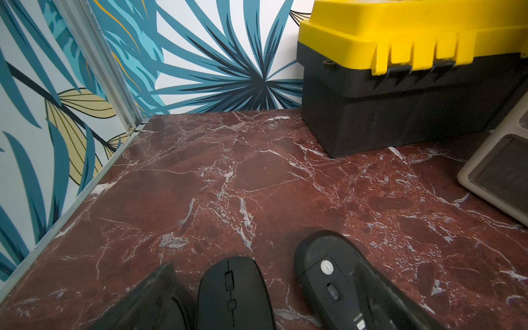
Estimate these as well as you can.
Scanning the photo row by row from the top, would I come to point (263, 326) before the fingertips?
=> no
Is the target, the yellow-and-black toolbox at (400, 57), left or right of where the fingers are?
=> right
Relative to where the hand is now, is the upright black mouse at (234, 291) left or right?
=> left
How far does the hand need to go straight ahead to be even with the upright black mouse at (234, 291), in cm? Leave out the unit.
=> 2.7
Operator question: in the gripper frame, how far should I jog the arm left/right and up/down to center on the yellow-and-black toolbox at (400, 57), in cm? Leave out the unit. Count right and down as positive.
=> (13.7, -9.4)
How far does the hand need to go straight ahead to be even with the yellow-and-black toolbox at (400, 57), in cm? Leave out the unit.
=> 14.8
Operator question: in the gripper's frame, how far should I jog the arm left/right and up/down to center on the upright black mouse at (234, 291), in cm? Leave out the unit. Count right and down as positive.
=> (-2.4, 6.5)
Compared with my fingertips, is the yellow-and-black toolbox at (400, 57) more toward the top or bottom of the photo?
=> top
